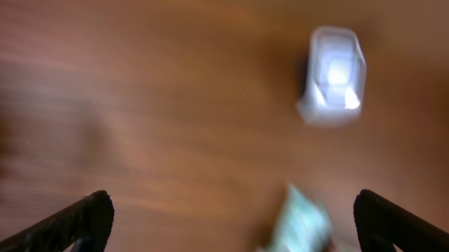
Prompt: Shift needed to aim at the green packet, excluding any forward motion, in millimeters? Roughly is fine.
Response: Needs 107 millimetres right and 265 millimetres down to point at the green packet.

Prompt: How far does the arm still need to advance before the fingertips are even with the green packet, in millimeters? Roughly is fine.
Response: Approximately 194 millimetres.

